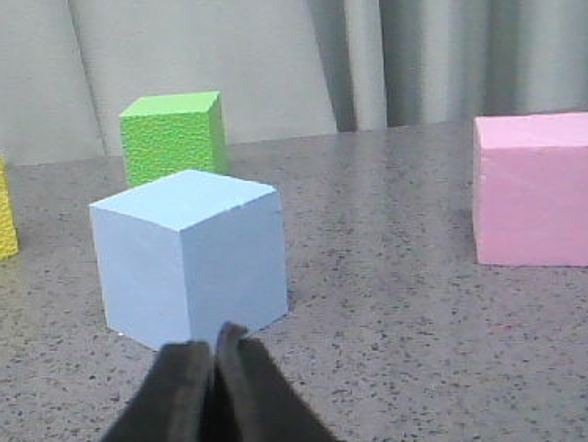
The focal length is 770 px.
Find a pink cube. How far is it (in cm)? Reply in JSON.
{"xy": [549, 169], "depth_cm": 35.2}
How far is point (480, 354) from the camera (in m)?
0.302
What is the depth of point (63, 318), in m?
0.369
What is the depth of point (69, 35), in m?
0.620
